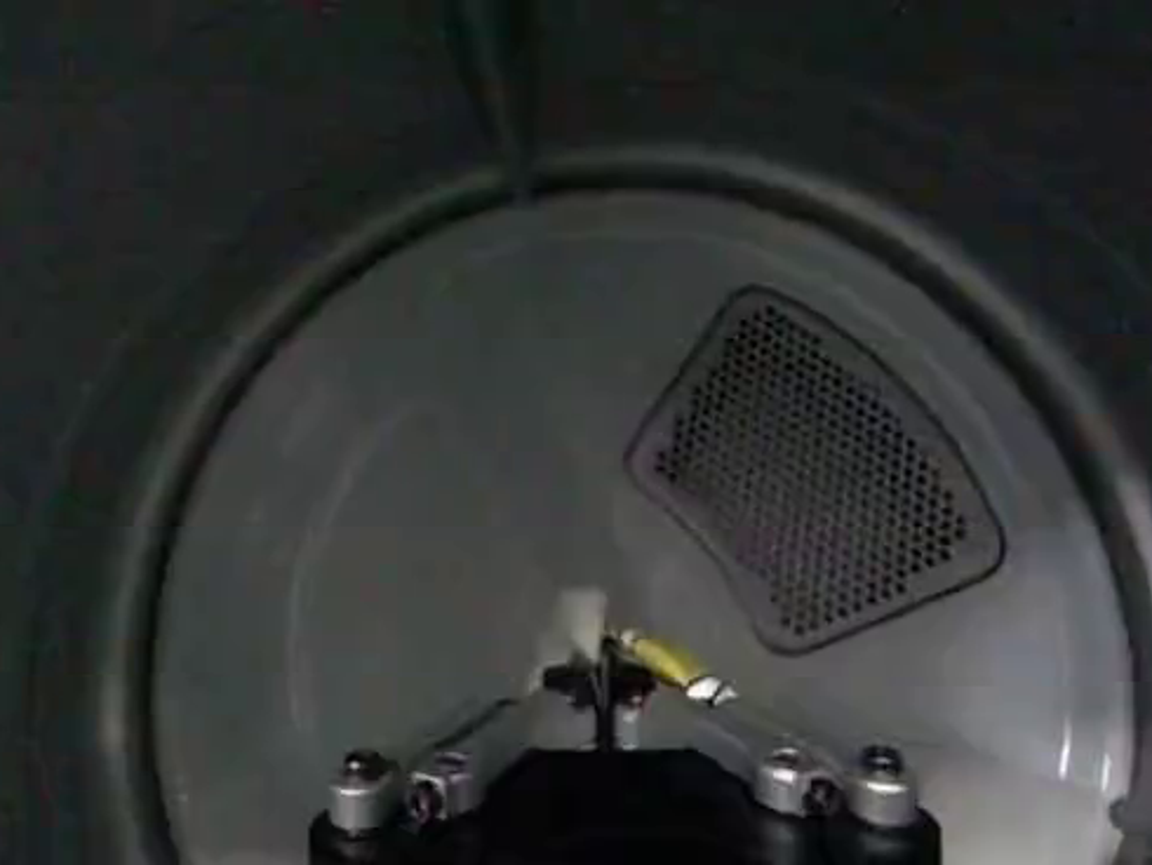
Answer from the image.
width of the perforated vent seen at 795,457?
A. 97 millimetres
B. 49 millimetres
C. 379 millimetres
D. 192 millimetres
D.
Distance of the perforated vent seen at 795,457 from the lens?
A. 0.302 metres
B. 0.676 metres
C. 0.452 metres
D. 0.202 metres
C.
